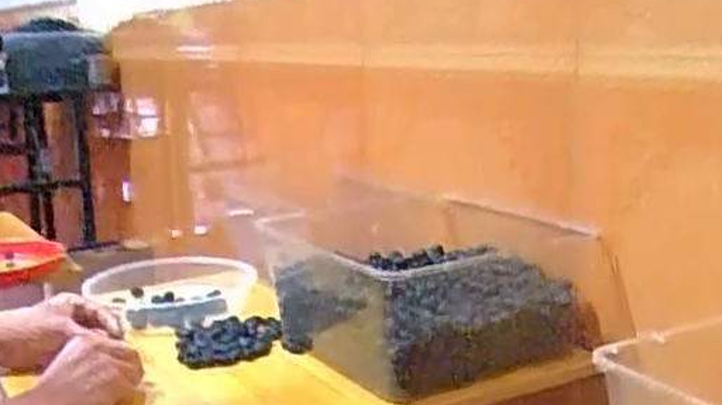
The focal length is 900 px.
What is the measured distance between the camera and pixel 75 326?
1.02 meters

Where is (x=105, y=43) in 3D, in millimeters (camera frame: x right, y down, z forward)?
(-651, -405, 2300)

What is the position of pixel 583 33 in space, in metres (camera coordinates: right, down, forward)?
(0.254, -0.193, 1.030)

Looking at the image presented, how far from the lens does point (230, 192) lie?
8.242ft

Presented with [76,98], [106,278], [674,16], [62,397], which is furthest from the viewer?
[76,98]

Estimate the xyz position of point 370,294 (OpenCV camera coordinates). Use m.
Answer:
(0.009, 0.094, 0.928)

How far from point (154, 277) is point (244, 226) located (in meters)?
1.00

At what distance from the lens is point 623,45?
1.03 metres

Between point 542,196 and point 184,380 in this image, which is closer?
point 184,380

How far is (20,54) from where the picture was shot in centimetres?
235.1

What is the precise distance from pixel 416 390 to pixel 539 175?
16.48 inches

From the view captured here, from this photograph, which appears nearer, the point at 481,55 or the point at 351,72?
the point at 481,55

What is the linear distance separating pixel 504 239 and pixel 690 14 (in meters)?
0.33

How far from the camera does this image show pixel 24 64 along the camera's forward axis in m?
2.35

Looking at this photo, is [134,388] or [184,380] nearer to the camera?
[134,388]

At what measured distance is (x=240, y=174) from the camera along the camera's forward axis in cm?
240.2

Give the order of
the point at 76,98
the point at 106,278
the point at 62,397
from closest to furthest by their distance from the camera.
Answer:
the point at 62,397
the point at 106,278
the point at 76,98

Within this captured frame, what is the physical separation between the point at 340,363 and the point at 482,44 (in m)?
0.41

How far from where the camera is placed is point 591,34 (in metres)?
1.03

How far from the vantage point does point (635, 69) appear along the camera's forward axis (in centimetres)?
101.5

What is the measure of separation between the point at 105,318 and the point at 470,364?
1.389 feet

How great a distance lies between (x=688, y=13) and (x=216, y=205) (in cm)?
205.7

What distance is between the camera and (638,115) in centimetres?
101.1
